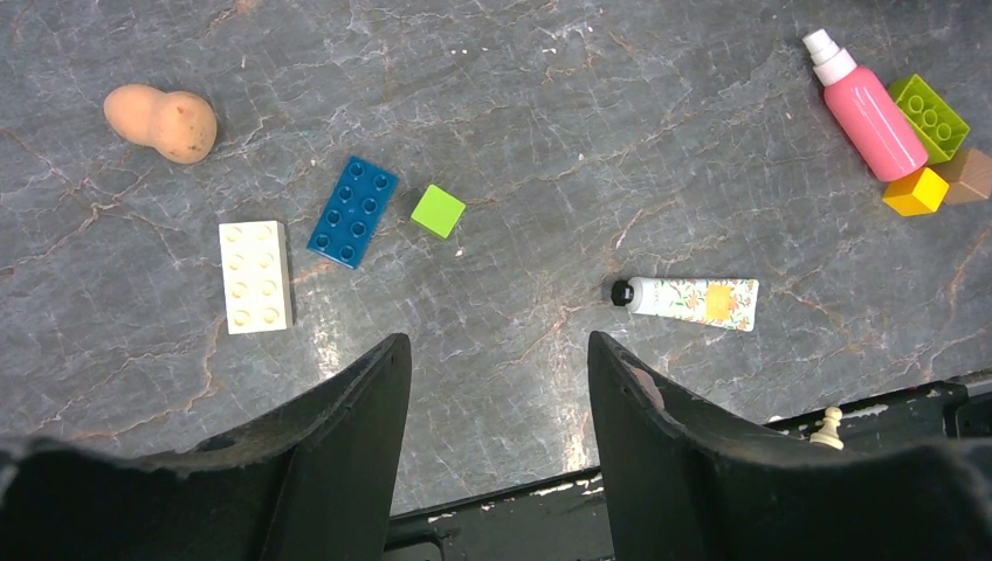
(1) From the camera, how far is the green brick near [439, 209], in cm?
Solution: approximately 30.2 cm
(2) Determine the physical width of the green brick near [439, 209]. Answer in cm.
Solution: approximately 2.5 cm
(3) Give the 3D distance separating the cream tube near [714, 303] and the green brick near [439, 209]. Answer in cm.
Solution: approximately 20.0 cm
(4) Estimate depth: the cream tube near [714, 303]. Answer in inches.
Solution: approximately 13.8 in
